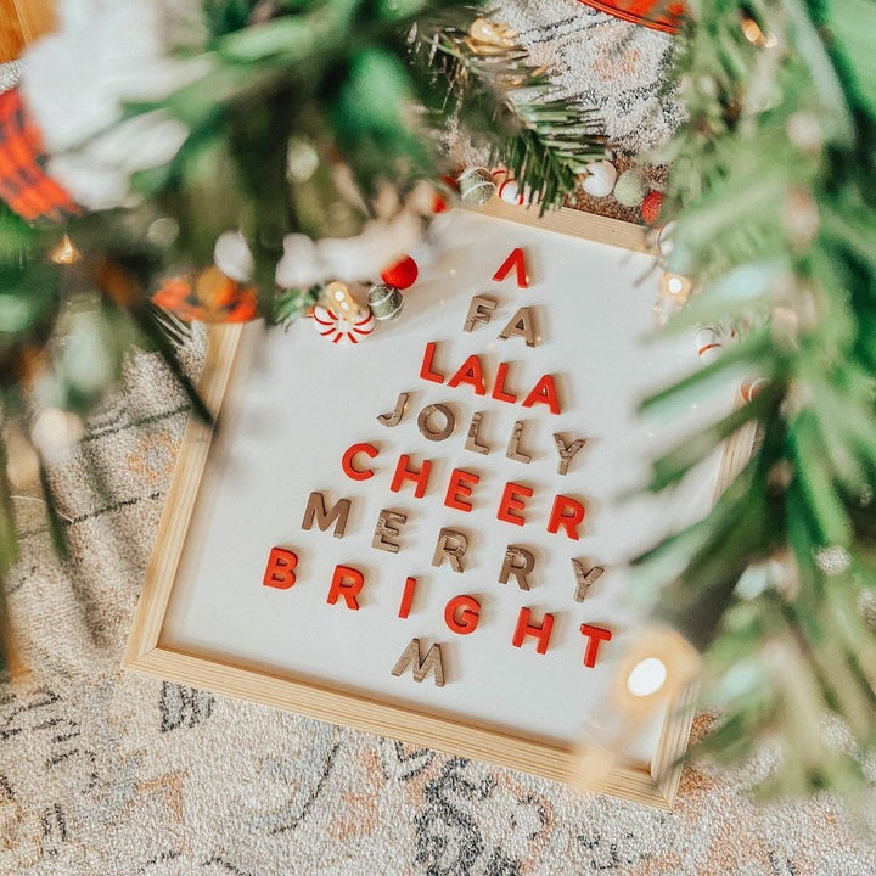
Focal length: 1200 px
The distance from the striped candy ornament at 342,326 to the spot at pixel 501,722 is 0.271 m.
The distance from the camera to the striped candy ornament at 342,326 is 0.748 m.
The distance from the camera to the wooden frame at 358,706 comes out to 0.760 m.
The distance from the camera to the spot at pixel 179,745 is 0.797 m.
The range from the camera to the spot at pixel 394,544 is 0.760 m.
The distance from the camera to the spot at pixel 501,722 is 0.762 m.
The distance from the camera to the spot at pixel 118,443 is 0.806 m.
